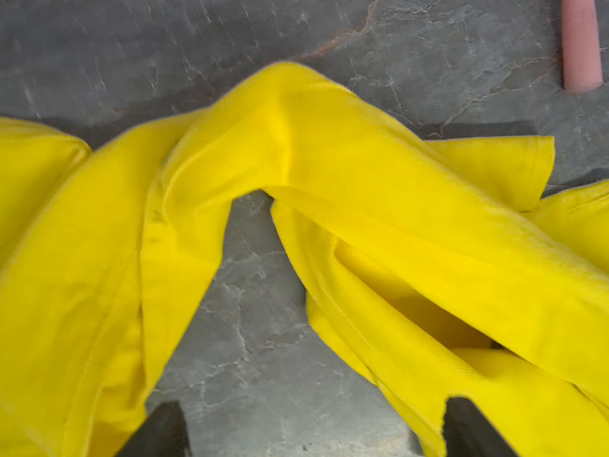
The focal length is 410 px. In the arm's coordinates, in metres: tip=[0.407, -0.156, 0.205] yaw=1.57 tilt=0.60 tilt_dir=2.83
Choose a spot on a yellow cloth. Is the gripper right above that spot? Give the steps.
Yellow cloth: pixel (53, 253)
Going straight down, the gripper lands at: (246, 301)
Offset right in the image ≈ -0.111 m
Offset up in the image ≈ 0.033 m
Image right, in the arm's axes = (cos(yaw), sin(yaw)) = (cos(1.57), sin(1.57)) = (0.001, 1.000)
Image up, in the arm's axes = (-sin(yaw), cos(yaw)) = (-1.000, 0.001)
Move = offset right * image right + offset up * image up = -0.111 * (0.001, 1.000) + 0.033 * (-1.000, 0.001) = (-0.033, -0.111) m
Target = tip + move = (0.407, -0.156) + (-0.033, -0.111) = (0.374, -0.267) m
Length of the move = sqrt((-0.033)^2 + (-0.111)^2) = 0.116 m
Lined up (within 0.02 m)? 0.116 >= 0.02, so no
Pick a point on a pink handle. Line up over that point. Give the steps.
Pink handle: pixel (579, 10)
Going straight down, the gripper lands at: (246, 301)
Offset right in the image ≈ 0.253 m
Offset up in the image ≈ 0.206 m
Image right, in the arm's axes = (cos(yaw), sin(yaw)) = (cos(1.57), sin(1.57)) = (0.001, 1.000)
Image up, in the arm's axes = (-sin(yaw), cos(yaw)) = (-1.000, 0.001)
Move = offset right * image right + offset up * image up = 0.253 * (0.001, 1.000) + 0.206 * (-1.000, 0.001) = (-0.206, 0.253) m
Target = tip + move = (0.407, -0.156) + (-0.206, 0.253) = (0.201, 0.097) m
Length of the move = sqrt((-0.206)^2 + 0.253^2) = 0.326 m
Lined up before moving (within 0.02 m)? 0.326 >= 0.02, so no
